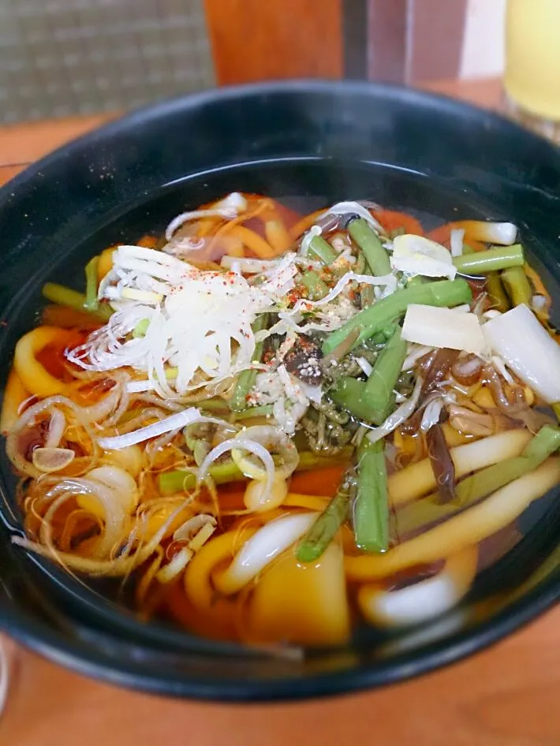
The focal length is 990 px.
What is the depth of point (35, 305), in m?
0.342
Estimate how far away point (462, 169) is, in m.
0.357
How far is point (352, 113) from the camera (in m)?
0.355
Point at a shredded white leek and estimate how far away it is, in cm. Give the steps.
Location: (152, 429)
Edges: (100, 446), (220, 421)
Size in the image = sqrt((220 - 100)^2 + (446 - 421)^2) = 123 px
True size: about 3.8 cm
Distance = focal length * true size / size in the image = 990 * 3.8 / 123 = 30.6 cm
